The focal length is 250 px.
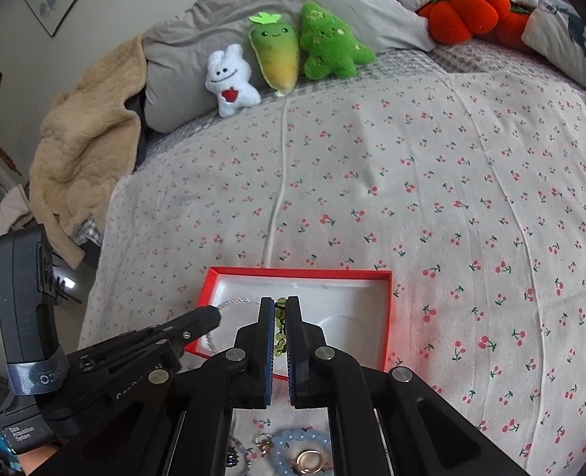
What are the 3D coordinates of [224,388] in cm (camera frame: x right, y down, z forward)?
(-1.8, 4.2, 5.8)

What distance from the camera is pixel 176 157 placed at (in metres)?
0.488

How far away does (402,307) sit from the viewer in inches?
8.48

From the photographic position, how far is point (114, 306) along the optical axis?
1.259ft

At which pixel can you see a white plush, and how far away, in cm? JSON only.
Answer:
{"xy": [231, 83], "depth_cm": 51.3}

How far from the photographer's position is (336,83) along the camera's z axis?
1.516 ft

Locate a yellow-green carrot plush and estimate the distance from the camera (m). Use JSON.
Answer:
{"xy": [278, 54], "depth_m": 0.455}

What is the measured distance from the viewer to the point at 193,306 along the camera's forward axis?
0.988ft

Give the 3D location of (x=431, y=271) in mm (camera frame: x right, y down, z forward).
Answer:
(137, 32, 218)

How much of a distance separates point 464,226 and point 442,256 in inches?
1.74

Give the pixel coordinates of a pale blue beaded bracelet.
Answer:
(302,458)

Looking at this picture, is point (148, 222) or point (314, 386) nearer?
point (314, 386)

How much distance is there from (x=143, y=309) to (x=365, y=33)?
75.3 centimetres

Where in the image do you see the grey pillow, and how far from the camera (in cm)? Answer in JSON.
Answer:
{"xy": [215, 48], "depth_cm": 51.9}

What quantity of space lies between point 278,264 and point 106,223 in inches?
25.62

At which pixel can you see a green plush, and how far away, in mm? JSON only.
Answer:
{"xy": [329, 48], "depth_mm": 422}

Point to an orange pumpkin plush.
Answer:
(463,9)

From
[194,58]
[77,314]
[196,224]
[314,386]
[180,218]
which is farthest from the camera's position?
[77,314]

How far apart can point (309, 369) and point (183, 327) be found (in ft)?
0.371

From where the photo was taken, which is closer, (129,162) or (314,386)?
(314,386)

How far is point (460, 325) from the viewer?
0.581 ft

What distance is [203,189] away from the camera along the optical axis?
43.2cm

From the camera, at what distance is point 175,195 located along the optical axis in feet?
1.529
